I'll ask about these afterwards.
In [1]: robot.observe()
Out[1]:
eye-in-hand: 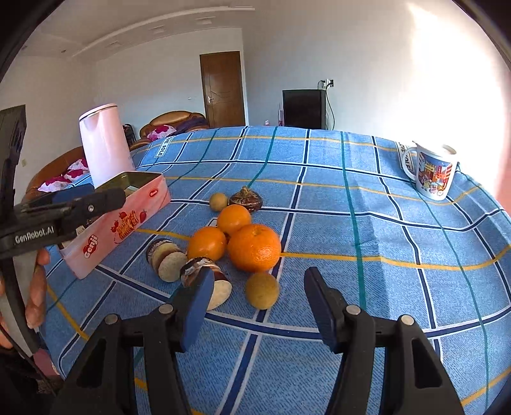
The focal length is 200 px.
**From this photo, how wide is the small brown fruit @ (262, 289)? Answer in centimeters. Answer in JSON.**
{"answer_cm": 2.6}

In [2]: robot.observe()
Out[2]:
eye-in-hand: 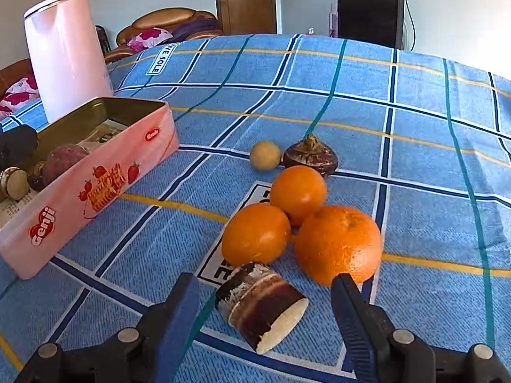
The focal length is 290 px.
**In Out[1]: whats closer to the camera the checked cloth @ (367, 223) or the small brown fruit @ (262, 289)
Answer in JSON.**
{"answer": "small brown fruit"}

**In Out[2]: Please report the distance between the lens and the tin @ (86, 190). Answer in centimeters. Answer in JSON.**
{"answer_cm": 19.4}

